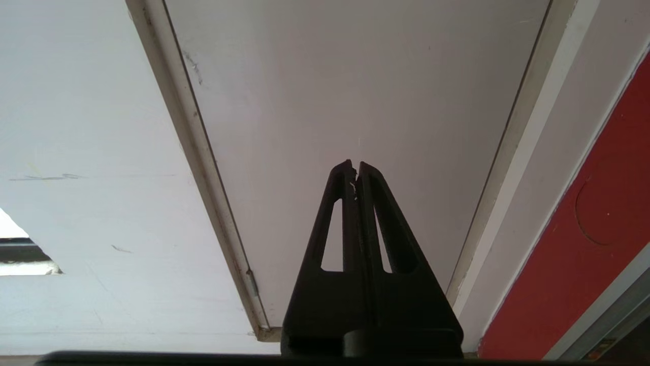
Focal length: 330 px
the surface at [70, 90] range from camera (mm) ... 479
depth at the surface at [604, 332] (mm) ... 538
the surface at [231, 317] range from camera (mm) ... 899
